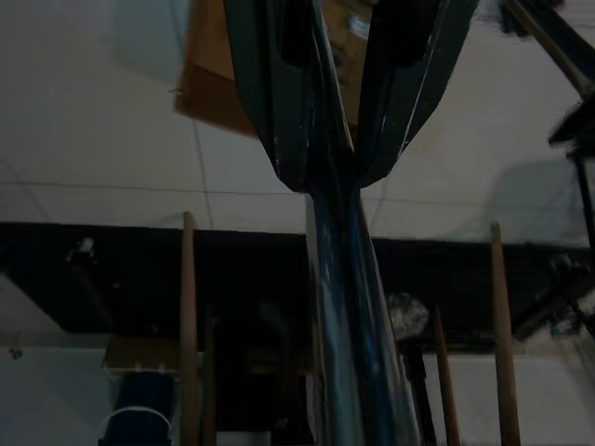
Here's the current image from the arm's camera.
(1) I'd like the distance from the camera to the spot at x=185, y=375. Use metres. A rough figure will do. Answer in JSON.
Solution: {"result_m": 0.85}
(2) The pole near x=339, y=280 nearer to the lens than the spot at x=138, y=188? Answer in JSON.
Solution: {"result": true}
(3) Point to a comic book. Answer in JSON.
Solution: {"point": null}
